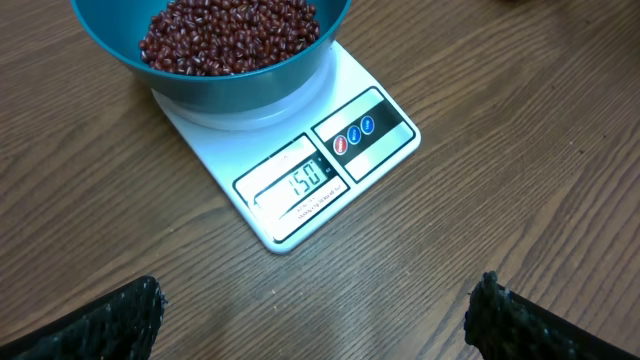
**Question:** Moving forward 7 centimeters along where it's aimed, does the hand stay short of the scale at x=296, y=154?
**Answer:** Yes

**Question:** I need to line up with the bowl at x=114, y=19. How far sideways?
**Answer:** 133 millimeters to the left, roughly.

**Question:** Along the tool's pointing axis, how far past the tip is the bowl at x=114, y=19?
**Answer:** 161 millimeters forward.

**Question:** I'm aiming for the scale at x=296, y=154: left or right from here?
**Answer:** Left for the scale at x=296, y=154.

